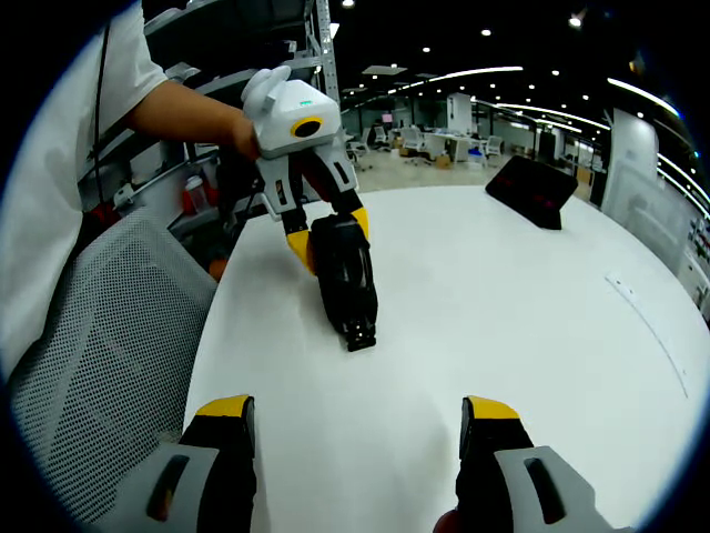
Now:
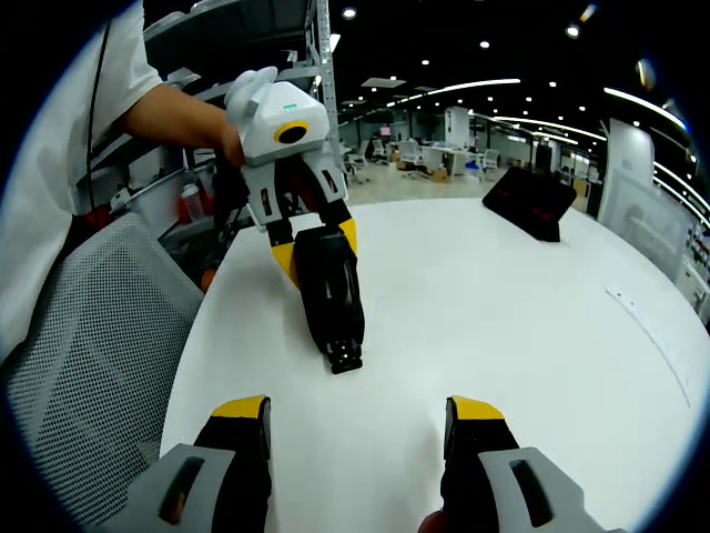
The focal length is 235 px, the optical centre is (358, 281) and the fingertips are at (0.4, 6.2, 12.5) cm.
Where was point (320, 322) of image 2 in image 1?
[335, 304]
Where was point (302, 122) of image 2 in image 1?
[316, 117]
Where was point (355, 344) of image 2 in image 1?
[369, 324]
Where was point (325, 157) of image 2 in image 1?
[336, 150]
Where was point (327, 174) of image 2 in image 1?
[339, 166]
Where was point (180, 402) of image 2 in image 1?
[199, 388]
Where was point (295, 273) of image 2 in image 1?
[312, 259]
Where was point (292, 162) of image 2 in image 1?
[305, 155]
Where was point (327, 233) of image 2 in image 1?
[342, 221]
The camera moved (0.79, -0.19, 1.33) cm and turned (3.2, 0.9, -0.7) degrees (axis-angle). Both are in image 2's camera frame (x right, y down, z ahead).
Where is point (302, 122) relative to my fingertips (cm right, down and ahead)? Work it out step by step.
Same point in image 1: (316, 117)
Lens distortion: too large to triangulate
Depth ≈ 14.4 cm
Right of the camera ≈ -4.2 cm
Down from the camera ≈ -12.0 cm
Offset = (right, down, depth) - fingertips = (-4.2, -12.0, 14.4) - (0.4, 6.2, 12.5) = (-4.6, -18.2, 1.9) cm
If I closed now, would that point be between the fingertips? no
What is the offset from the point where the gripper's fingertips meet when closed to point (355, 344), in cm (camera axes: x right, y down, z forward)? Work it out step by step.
Same point in image 1: (369, 324)
Lens distortion: small
With the camera's turn undone = (369, 324) rotated by (-3.2, -0.9, 0.7) degrees = (365, 338)
Parallax in x = 365 - 355 = 10 px
Pixels from centre = 365 - 358 = 7 px
Depth = (focal length * move right - pixels from centre * move ahead) / parallax = (235 * 0.79 - 7 * 1.33) / 10 = (185.65 - 9.31) / 10 = 176.34 / 10 = 17.6 cm
Right of the camera ≈ -0.2 cm
Down from the camera ≈ 4.9 cm
Offset = (right, down, depth) - fingertips = (-0.2, 4.9, 17.6) - (0.4, 6.2, 12.5) = (-0.6, -1.3, 5.1) cm
If I closed now, would that point be between the fingertips? no
